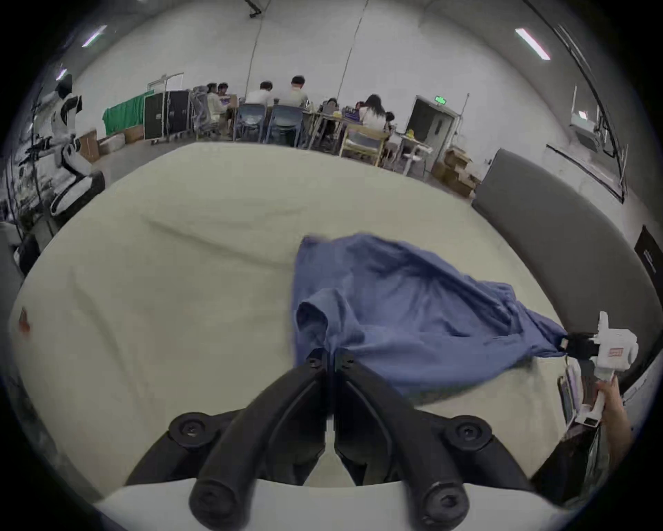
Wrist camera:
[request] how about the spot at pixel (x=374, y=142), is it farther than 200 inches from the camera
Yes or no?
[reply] No
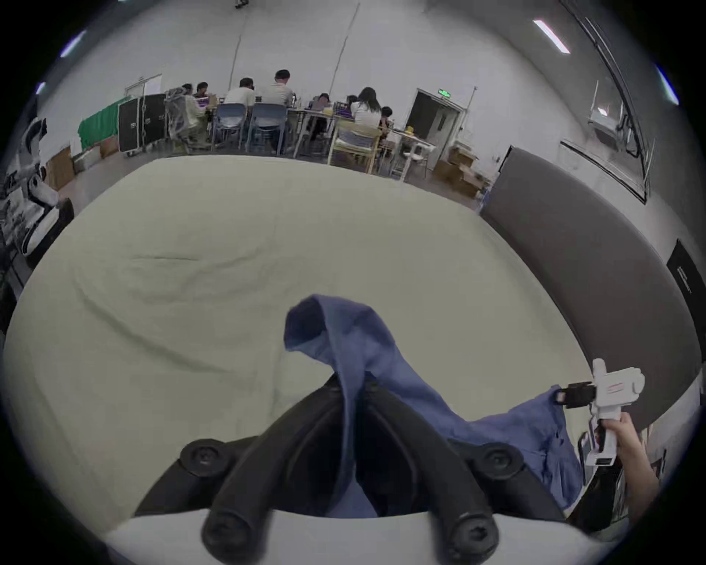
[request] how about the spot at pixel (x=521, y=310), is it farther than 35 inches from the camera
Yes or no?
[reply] No
